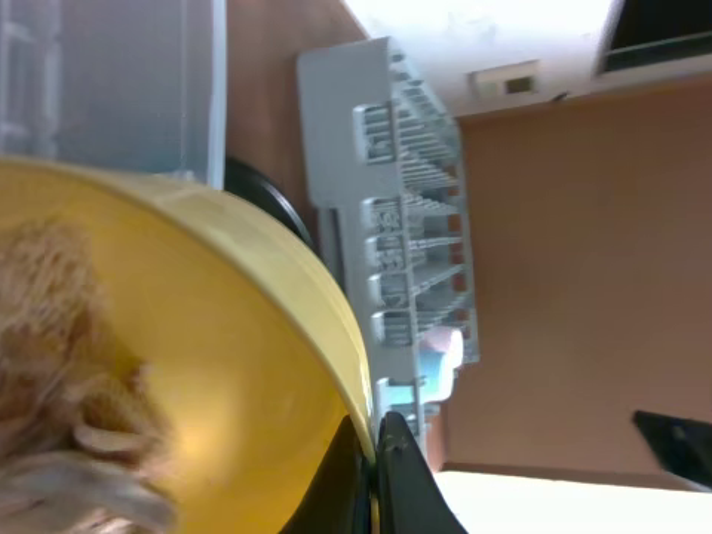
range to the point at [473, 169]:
1147 mm
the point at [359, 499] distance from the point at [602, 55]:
1014 mm
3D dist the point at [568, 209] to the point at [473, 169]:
238 mm
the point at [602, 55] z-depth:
866 mm
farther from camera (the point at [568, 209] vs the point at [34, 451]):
the point at [568, 209]
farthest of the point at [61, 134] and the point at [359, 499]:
the point at [61, 134]
